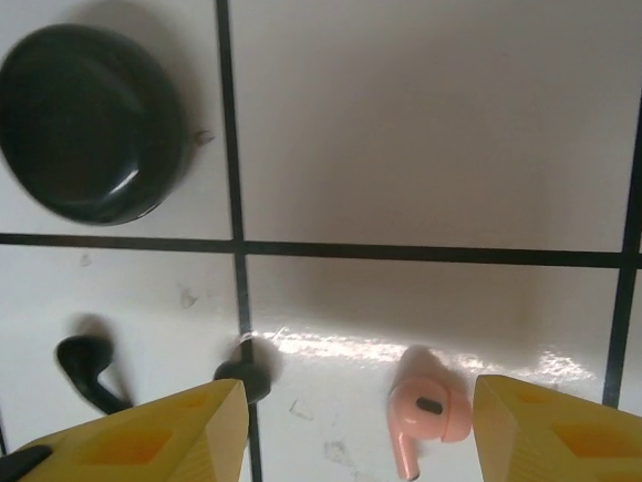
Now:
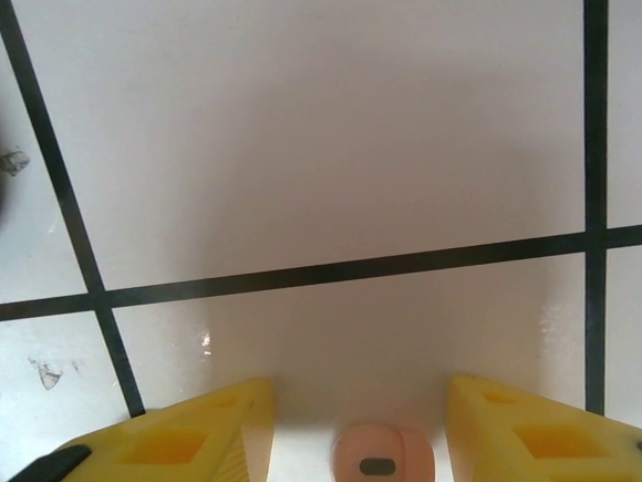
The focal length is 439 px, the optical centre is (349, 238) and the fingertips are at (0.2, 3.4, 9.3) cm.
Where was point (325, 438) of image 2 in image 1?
[389, 381]
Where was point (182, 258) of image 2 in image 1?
[302, 225]
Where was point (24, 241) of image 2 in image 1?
[197, 194]
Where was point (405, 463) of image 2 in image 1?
[450, 410]
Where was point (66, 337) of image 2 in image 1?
[208, 271]
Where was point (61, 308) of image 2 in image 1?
[210, 248]
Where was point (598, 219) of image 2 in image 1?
[634, 244]
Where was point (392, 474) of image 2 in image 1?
[440, 414]
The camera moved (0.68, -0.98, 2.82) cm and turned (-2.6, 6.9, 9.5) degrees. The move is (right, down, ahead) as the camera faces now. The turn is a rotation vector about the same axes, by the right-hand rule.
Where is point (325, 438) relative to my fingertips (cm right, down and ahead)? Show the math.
Same point in image 1: (389, 381)
Lens distortion: small
With the camera's turn undone = (389, 381) rotated by (2.6, -6.9, -9.5) degrees = (357, 354)
Shift in y = 354 - 438 = -84 px
Pixels from centre = 354 - 238 = 116 px
Depth = (focal length * move down - pixels from centre * move ahead) / shift = (439 * (-0.98) - 116 * 2.82) / (-84) = (-430.22 - 327.12) / (-84) = -757.34 / (-84) = 9.0 cm
Right of the camera = (x - centre x) * depth / focal length = (325 - 349) * 9.0 / 439 = -0.5 cm
Down from the camera = (y - centre y) * depth / focal length = (438 - 238) * 9.0 / 439 = 4.1 cm
Offset = (right, down, depth) - fingertips = (-0.5, 4.1, 9.0) - (0.2, 3.4, 9.3) = (-0.7, 0.7, -0.3) cm
Is that point where the fingertips would close? yes
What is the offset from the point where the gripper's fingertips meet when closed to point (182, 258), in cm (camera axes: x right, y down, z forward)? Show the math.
Same point in image 1: (302, 225)
Lens distortion: small
With the camera's turn undone = (302, 225) rotated by (2.6, -6.9, -9.5) degrees = (244, 217)
Shift in x = 244 - 182 = 62 px
Pixels from centre = 244 - 349 = -105 px
Depth = (focal length * move right - pixels from centre * move ahead) / shift = (439 * 0.68 - (-105) * 2.82) / 62 = (298.52 - (-296.1)) / 62 = 594.62 / 62 = 9.6 cm
Right of the camera = (x - centre x) * depth / focal length = (182 - 349) * 9.6 / 439 = -3.7 cm
Down from the camera = (y - centre y) * depth / focal length = (258 - 238) * 9.6 / 439 = 0.4 cm
Offset = (right, down, depth) - fingertips = (-3.7, 0.4, 9.6) - (0.2, 3.4, 9.3) = (-3.9, -3.0, 0.3) cm
Is that point where the fingertips would close? no
